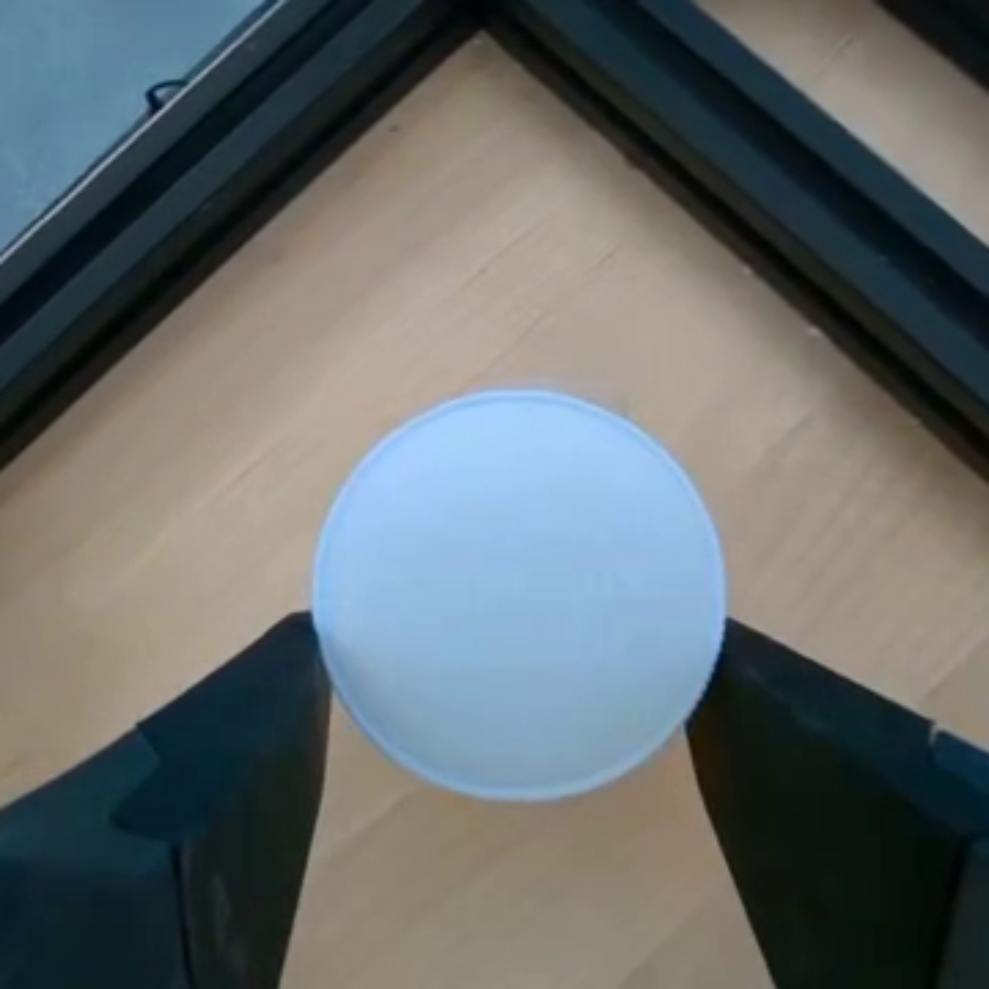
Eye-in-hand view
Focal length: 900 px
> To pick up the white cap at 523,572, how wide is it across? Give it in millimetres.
It measures about 43 millimetres.
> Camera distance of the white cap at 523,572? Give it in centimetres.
The camera is 9.4 centimetres from the white cap at 523,572.
